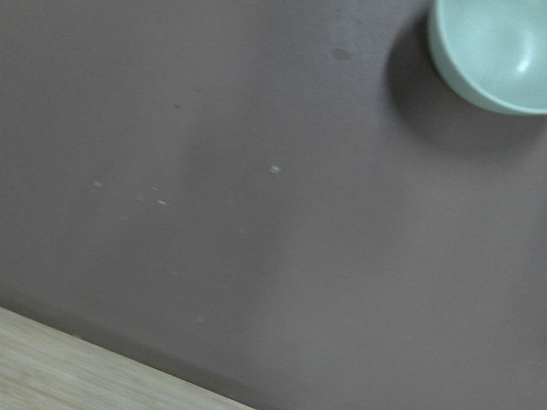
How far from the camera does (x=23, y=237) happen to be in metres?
0.30

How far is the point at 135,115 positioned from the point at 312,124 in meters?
0.14

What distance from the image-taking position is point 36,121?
0.30 metres

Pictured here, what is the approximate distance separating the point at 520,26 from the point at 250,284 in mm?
288

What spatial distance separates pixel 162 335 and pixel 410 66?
0.916 ft

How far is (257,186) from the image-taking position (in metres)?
0.30

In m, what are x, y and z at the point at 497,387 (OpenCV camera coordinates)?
(0.172, 0.141, 0.302)

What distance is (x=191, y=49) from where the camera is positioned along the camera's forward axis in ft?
0.98

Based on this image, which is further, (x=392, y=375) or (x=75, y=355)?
(x=392, y=375)

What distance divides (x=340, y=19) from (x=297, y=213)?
152 mm

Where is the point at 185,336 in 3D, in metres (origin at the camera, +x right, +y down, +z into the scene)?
(-0.068, 0.100, 0.299)

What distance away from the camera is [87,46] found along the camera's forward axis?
29.9 cm

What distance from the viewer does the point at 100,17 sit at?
30.0cm

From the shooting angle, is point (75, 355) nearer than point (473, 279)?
Yes

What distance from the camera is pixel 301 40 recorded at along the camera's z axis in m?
0.30

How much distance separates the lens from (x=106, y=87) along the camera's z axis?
11.80 inches

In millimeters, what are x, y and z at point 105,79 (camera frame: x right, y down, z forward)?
(-128, -94, 300)

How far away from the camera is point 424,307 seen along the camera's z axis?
30.2cm

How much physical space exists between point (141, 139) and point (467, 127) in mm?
250

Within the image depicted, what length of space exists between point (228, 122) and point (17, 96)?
0.529 ft
